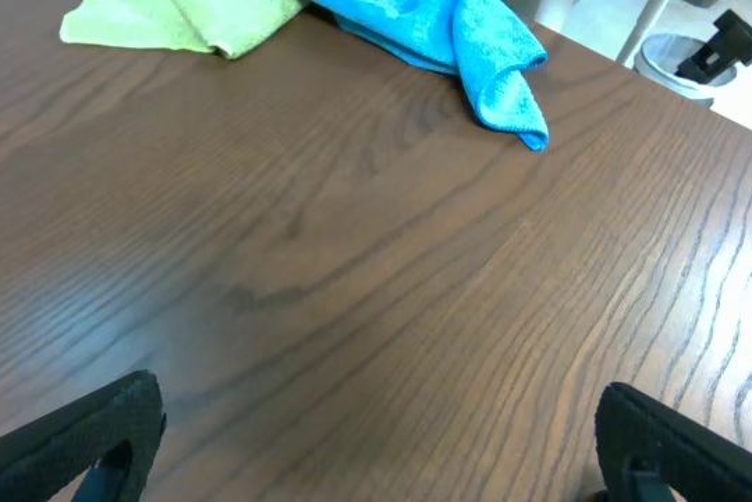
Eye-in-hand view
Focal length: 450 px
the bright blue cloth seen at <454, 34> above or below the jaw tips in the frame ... above
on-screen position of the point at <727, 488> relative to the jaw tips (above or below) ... below
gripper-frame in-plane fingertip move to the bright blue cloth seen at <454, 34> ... 2.4 inches to the right, 3.1 inches up
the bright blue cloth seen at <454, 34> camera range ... 14.4 inches
